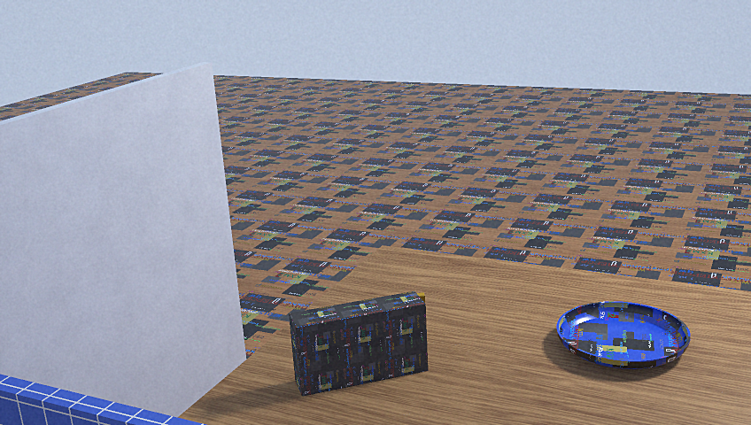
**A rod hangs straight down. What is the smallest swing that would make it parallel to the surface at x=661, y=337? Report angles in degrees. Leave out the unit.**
90

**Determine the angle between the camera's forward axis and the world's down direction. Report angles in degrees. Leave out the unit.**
71

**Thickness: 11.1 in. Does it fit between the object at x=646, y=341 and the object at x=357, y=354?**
No.

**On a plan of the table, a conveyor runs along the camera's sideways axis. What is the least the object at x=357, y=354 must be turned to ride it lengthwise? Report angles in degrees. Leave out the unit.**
17

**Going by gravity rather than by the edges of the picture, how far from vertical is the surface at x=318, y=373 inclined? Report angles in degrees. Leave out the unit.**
0

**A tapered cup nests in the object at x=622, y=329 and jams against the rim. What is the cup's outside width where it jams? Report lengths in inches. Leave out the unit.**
6.3

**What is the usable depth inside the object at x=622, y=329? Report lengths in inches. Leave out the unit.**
0.7

